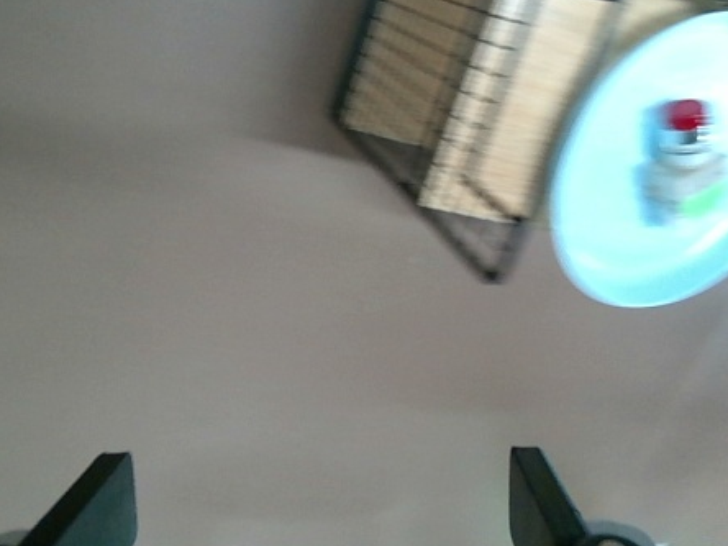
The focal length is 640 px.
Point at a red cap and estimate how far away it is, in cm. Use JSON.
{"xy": [686, 113], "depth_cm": 34.6}
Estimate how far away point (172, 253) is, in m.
0.484
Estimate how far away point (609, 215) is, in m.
0.386
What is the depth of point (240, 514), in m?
0.632
